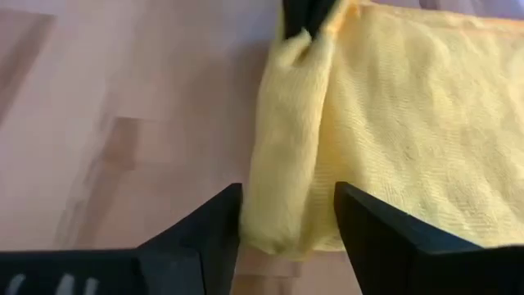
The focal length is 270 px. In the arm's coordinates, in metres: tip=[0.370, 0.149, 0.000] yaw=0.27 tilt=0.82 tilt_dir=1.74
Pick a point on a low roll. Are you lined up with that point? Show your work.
Low roll: pixel (286, 147)
Where the gripper would land if it went straight down: (288, 193)
Gap right in the image ≈ -0.002 m
Gap up in the image ≈ 0.016 m
Image right, in the arm's axes = (cos(yaw), sin(yaw)) = (cos(0.27), sin(0.27)) = (0.964, 0.267)
Image up, in the arm's axes = (-sin(yaw), cos(yaw)) = (-0.267, 0.964)
Move = gap right × image right + gap up × image up = -0.002 × (0.964, 0.267) + 0.016 × (-0.267, 0.964) = (-0.006, 0.015) m
Target = tip + move = (0.370, 0.149) + (-0.006, 0.015) = (0.364, 0.164) m
Length of the move = √((-0.006)² + 0.015²) = 0.016 m
Lined up (within 0.02 m)? 0.016 < 0.02, so yes
